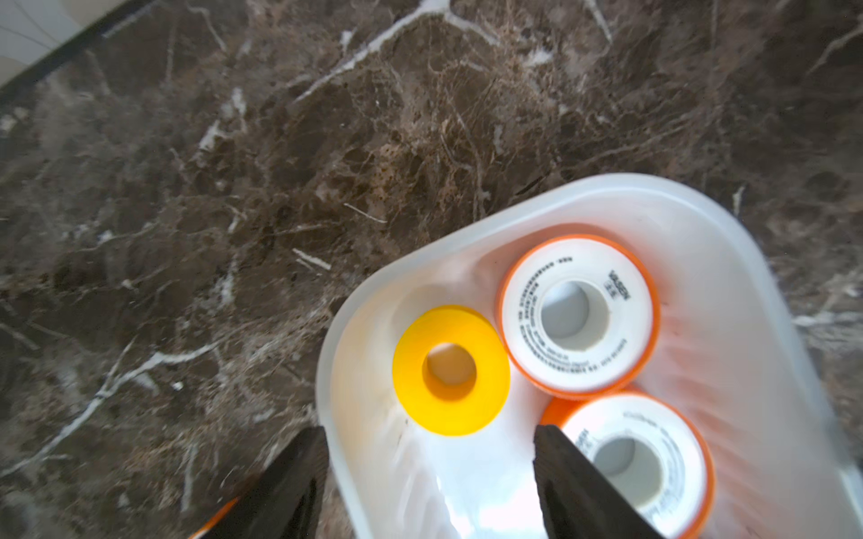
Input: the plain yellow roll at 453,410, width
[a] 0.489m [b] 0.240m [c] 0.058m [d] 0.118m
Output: c
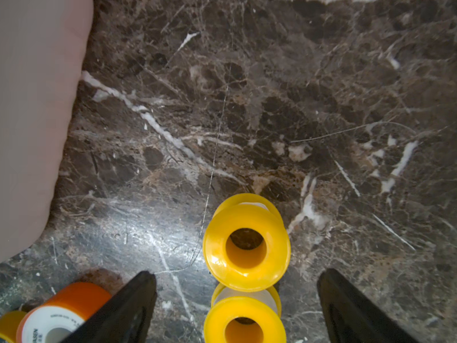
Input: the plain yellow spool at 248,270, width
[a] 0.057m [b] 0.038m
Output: a
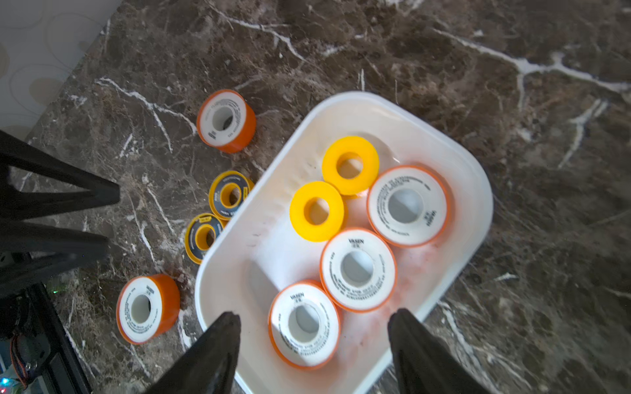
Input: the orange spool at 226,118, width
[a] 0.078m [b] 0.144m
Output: a
